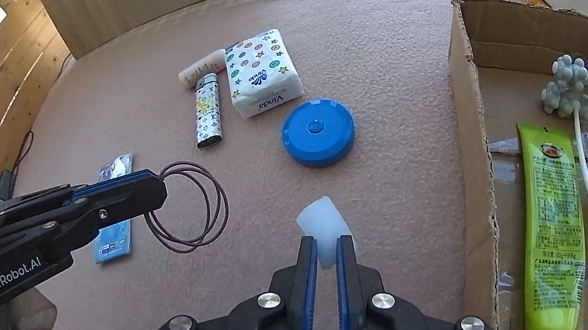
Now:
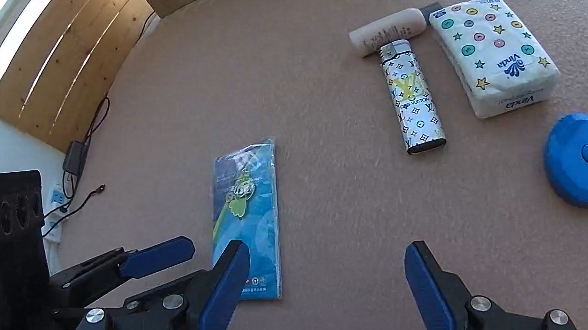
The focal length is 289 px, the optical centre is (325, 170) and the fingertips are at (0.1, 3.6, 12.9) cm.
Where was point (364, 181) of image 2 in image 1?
[175, 170]
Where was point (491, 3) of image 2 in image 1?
[265, 36]
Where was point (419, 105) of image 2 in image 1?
[207, 116]
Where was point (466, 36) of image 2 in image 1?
[237, 64]
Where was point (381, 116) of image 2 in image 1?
[191, 127]
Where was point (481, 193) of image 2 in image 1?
[240, 168]
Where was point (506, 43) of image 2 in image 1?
[260, 63]
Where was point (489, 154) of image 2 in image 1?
[250, 141]
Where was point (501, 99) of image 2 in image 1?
[250, 103]
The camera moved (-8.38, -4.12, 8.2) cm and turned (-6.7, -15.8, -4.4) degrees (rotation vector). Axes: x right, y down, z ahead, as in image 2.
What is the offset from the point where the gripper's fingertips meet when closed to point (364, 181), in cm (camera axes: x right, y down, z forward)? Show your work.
Same point in image 1: (175, 170)
Lens distortion: too large to triangulate
Depth ≈ 16.5 cm
Right of the camera = (x - centre x) * depth / focal length = (364 - 325) * 16.5 / 289 = 2.2 cm
Down from the camera = (y - centre y) * depth / focal length = (181 - 170) * 16.5 / 289 = 0.6 cm
Offset = (right, down, depth) - fingertips = (2.2, 0.6, 16.5) - (0.1, 3.6, 12.9) = (2.1, -3.0, 3.6) cm
Between the fingers? no
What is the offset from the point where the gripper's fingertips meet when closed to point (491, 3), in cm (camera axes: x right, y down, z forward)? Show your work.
Same point in image 1: (265, 36)
Lens distortion: too large to triangulate
Depth ≈ 13.5 cm
Right of the camera ≈ 10.3 cm
Down from the camera ≈ -10.4 cm
Offset = (right, down, depth) - fingertips = (10.3, -10.4, 13.5) - (0.1, 3.6, 12.9) = (10.2, -14.0, 0.6) cm
Between the fingers? no
